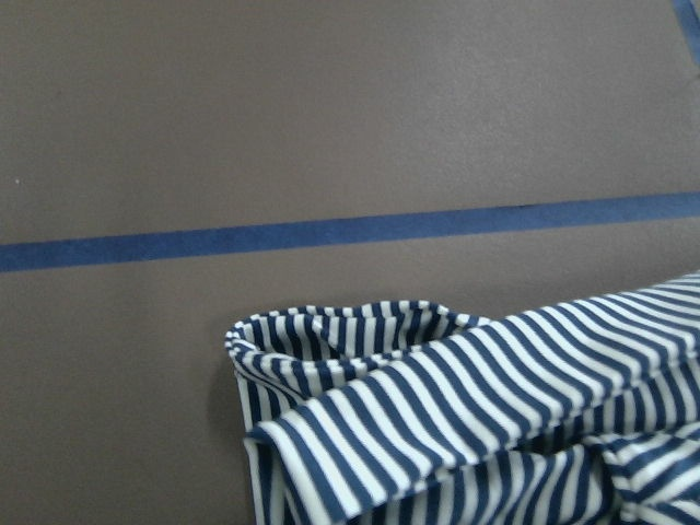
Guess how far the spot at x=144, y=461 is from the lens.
0.159 m
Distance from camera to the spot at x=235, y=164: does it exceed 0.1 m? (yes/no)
yes
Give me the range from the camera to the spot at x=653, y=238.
0.188 m
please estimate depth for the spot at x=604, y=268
0.184 m
